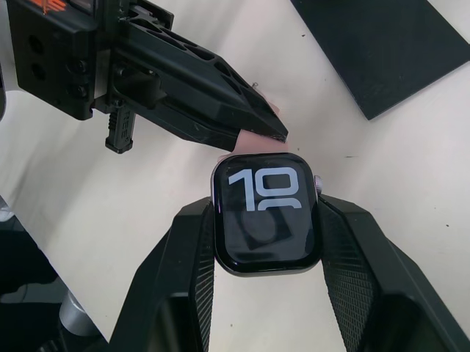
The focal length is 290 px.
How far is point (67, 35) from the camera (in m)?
0.089
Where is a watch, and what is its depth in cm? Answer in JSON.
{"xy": [265, 193], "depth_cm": 9.1}
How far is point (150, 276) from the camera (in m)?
0.062
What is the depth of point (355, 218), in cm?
7.4
